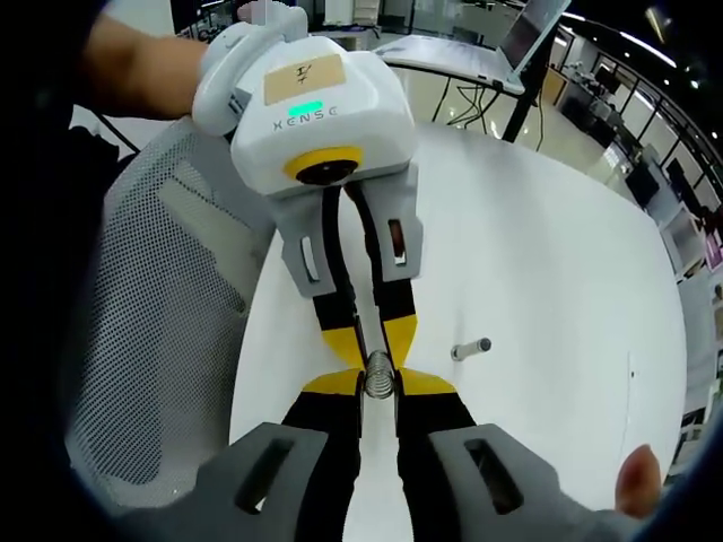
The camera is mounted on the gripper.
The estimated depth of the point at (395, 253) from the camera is 13.3 cm.
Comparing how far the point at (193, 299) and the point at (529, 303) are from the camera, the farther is the point at (529, 303).
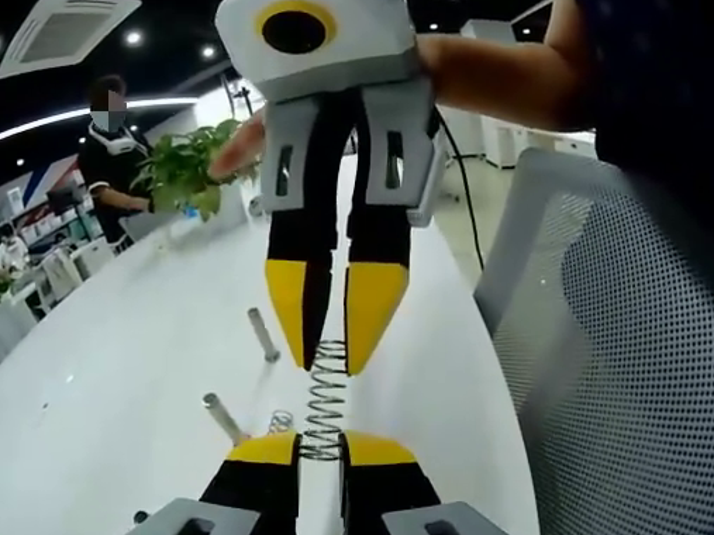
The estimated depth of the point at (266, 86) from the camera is 11.7 cm.
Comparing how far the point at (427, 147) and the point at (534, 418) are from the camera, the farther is the point at (534, 418).
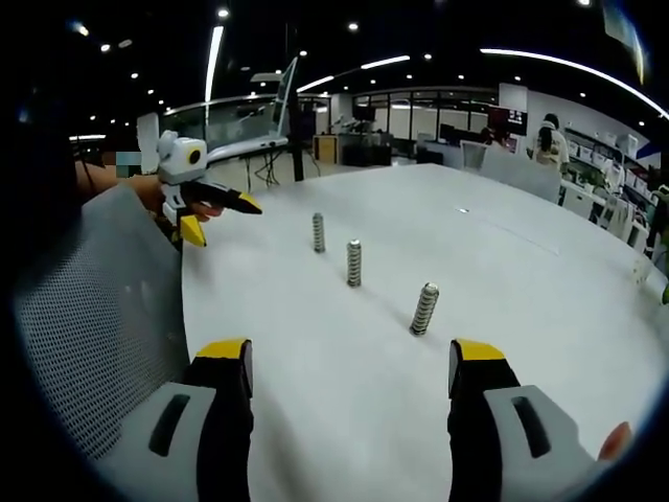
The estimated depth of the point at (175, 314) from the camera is 24.0 cm.
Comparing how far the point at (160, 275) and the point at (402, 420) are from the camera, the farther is the point at (160, 275).
